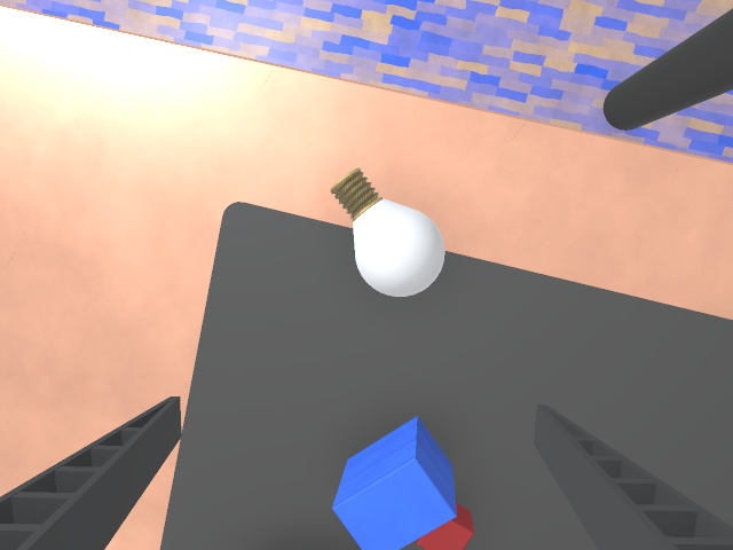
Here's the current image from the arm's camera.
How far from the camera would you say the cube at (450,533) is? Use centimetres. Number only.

35.5

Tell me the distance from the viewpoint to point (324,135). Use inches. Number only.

14.2

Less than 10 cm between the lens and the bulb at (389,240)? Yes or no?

no

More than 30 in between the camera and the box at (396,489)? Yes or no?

no

